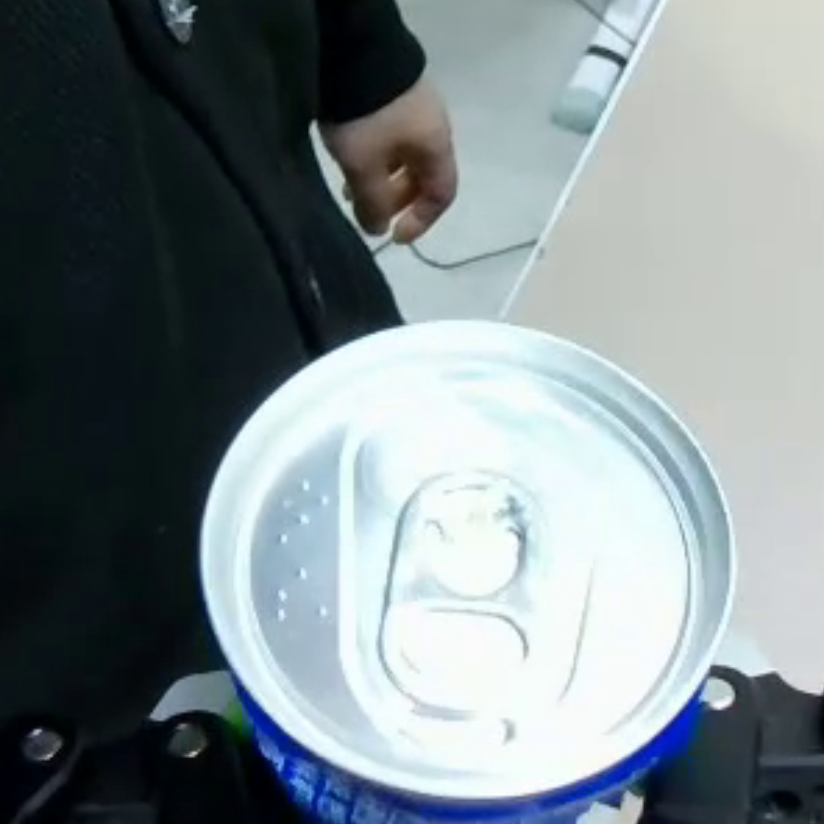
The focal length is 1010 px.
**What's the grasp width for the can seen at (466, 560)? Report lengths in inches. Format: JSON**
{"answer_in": 2.2}

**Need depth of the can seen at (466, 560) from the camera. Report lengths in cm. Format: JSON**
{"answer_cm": 9.8}

